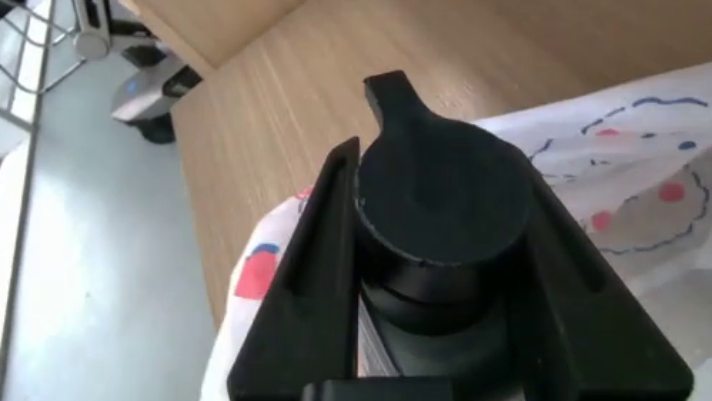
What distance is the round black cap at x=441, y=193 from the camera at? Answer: About 85 mm.
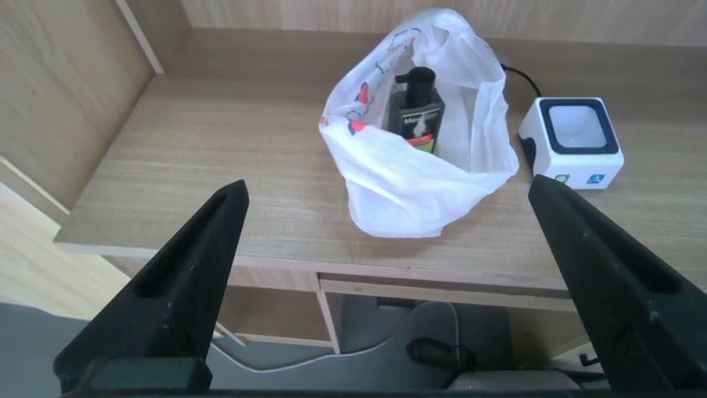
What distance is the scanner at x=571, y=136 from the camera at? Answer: About 452 mm.
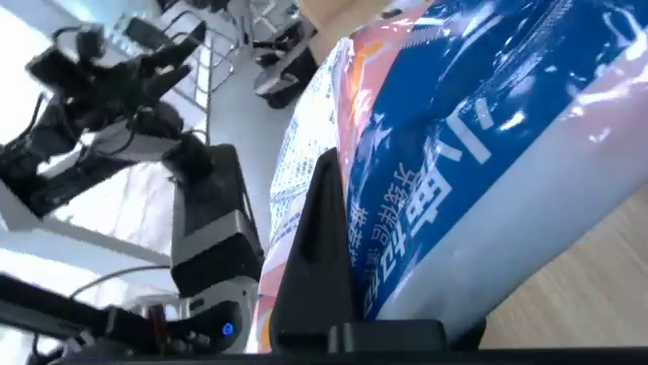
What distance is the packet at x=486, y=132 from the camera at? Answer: About 55 mm.
